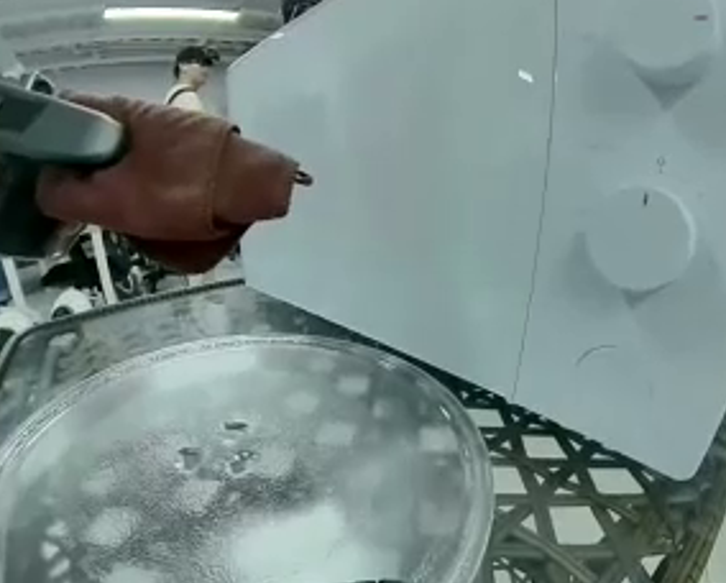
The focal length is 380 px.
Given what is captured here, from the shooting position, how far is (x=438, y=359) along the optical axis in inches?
9.08

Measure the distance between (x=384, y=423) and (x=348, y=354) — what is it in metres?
0.071

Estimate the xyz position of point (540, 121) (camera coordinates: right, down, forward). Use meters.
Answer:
(0.075, -0.077, 0.159)

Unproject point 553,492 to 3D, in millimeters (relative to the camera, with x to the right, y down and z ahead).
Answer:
(94, 94, 156)

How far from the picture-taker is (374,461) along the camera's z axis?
183 mm

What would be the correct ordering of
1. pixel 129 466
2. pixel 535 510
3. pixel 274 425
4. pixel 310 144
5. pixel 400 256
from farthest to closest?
pixel 310 144 > pixel 400 256 > pixel 274 425 > pixel 129 466 > pixel 535 510

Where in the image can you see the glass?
(221, 494)

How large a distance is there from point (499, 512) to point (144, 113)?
0.274 m

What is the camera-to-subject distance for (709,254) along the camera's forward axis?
111mm

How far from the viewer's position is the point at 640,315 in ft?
0.438

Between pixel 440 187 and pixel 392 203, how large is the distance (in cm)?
3.9

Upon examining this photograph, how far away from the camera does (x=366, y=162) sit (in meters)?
0.253

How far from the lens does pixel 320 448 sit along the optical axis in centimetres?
19.3

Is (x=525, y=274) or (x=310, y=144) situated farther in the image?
(x=310, y=144)

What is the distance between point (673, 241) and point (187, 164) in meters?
0.213

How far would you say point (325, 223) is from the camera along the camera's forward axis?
0.990 feet

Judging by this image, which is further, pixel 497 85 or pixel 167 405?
pixel 167 405

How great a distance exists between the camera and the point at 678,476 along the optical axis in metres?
0.120

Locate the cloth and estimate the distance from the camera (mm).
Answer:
(169, 182), 194 mm
